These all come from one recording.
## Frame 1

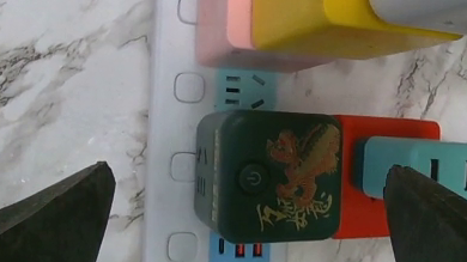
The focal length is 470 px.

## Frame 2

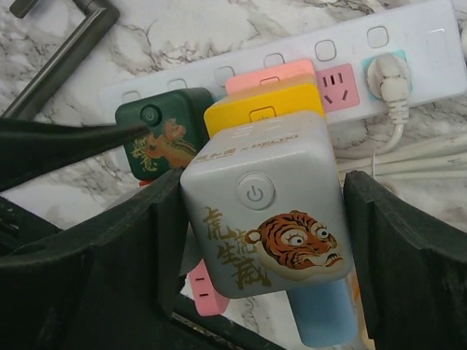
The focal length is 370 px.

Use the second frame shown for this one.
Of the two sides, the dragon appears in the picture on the left.
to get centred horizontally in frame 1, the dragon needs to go left.
